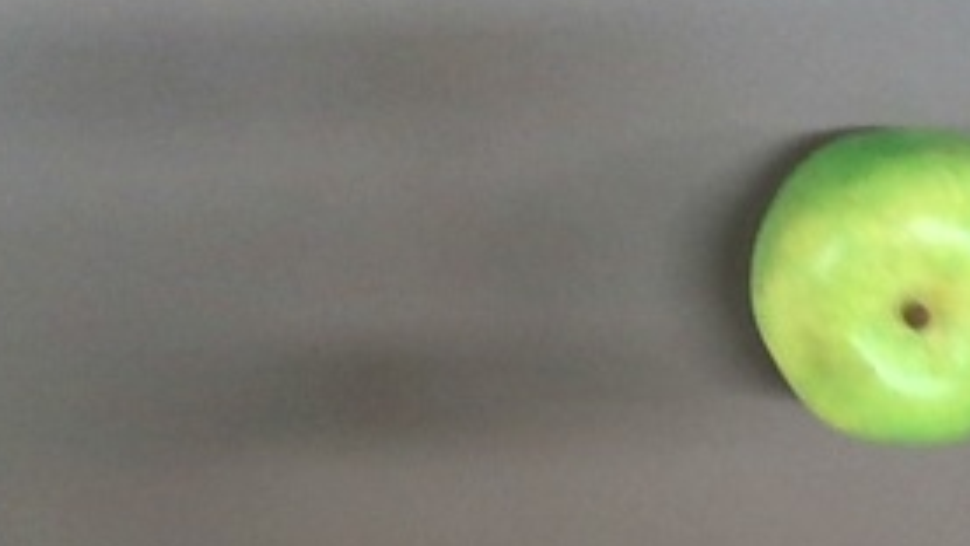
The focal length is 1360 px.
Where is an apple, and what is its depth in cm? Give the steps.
Location: (915, 260)
Edges: (913, 131), (913, 442)
Size in pixels = 442 - 131 = 311 px
Real size ~ 7.7 cm
Distance from the camera = focal length * real size / size in pixels = 1360 * 7.7 / 311 = 33.7 cm
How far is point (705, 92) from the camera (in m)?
0.375
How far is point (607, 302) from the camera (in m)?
0.393
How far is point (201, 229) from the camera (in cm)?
39.2
